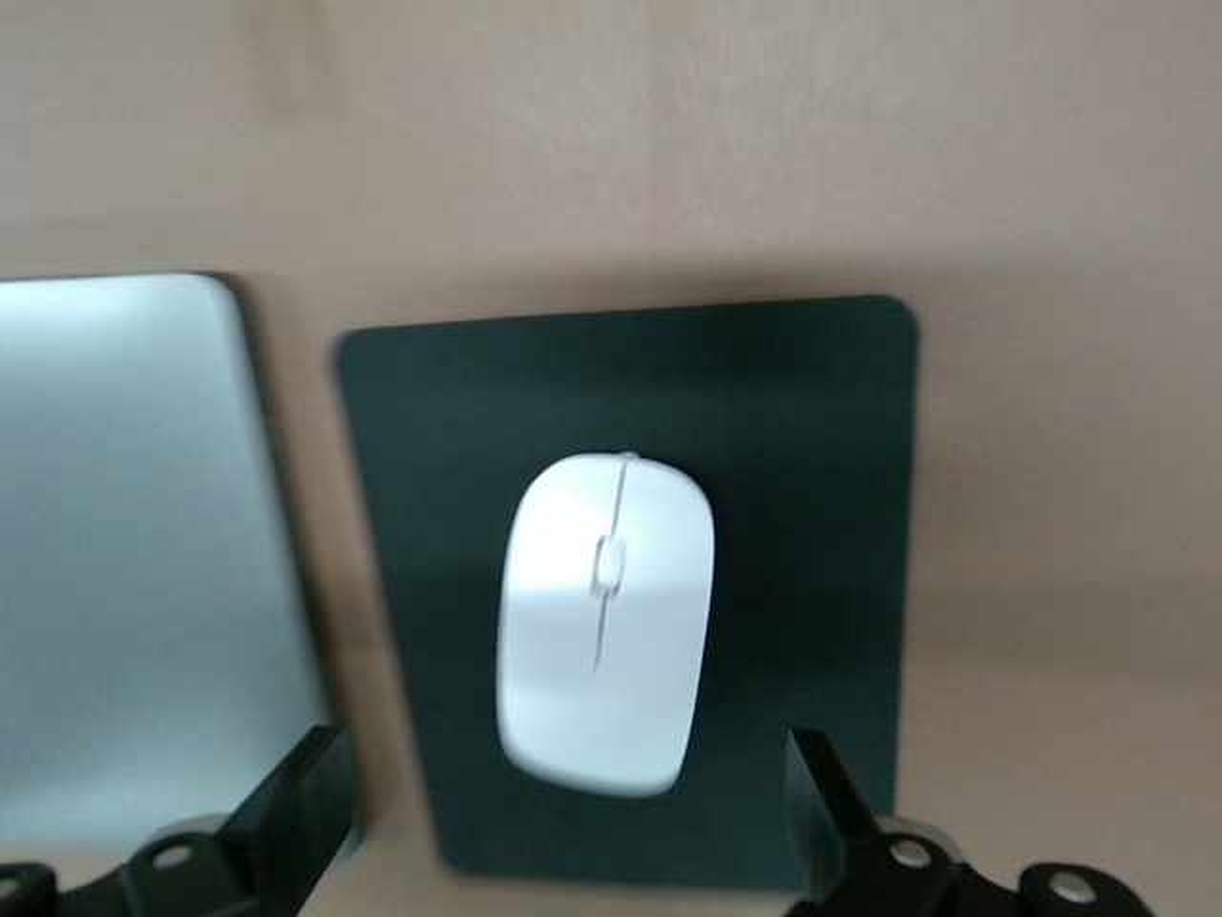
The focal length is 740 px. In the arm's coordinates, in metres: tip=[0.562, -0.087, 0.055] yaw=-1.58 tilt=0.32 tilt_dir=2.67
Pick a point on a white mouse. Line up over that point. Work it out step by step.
White mouse: at (610, 621)
Spot straight below the gripper: (609, 608)
Offset right in the picture ~ 0.000 m
Offset up in the picture ~ -0.005 m
Picture right, in the arm's axes = (cos(yaw), sin(yaw)) = (cos(-1.58), sin(-1.58)) = (-0.009, -1.000)
Picture up, in the arm's axes = (-sin(yaw), cos(yaw)) = (1.000, -0.009)
Move = offset right * picture right + offset up * picture up = 0.000 * (-0.009, -1.000) + (-0.005) * (1.000, -0.009) = (-0.005, 0.000) m
New position = tip + move = (0.562, -0.087) + (-0.005, 0.000) = (0.557, -0.087) m
Distance to move = sqrt((-0.005)**2 + 0.000**2) = 0.005 m
Lined up before the move (within 0.02 m)? 0.005 < 0.02, so yes
